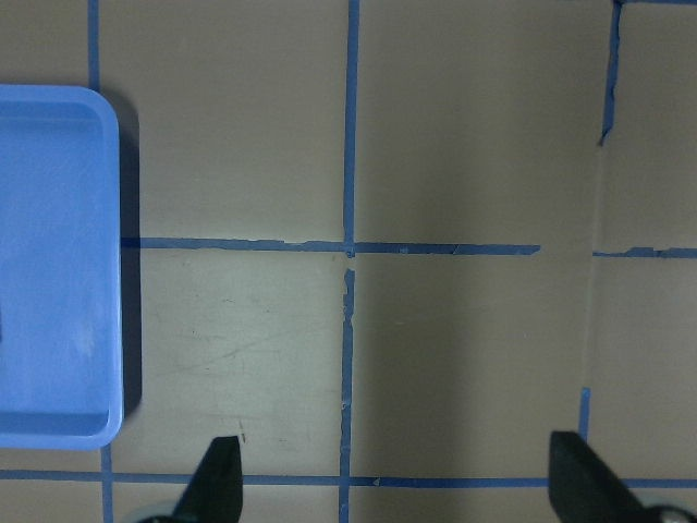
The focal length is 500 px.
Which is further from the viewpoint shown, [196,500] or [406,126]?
[406,126]

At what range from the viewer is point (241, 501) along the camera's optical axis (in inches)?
5.80

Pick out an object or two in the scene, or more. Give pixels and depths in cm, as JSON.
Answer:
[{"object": "blue tray", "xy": [56, 272], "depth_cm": 48.2}]

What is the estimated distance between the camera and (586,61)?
0.467m

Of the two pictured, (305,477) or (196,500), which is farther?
(305,477)

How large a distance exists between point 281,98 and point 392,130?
107 millimetres

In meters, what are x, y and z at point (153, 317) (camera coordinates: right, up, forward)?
(-0.195, -0.055, 0.490)

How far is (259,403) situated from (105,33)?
14.86 inches

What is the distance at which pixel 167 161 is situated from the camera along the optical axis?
0.473 meters

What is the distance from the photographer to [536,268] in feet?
1.603

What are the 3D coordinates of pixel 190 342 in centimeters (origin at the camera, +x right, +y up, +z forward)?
(-16.0, -8.0, 49.3)

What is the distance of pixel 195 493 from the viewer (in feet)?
0.375

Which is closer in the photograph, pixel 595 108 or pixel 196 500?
pixel 196 500

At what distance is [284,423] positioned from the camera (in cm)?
50.4

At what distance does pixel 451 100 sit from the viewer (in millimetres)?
470

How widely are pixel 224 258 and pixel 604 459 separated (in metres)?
0.432

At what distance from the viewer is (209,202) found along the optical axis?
47.8 centimetres

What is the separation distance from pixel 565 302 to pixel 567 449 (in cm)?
38.9
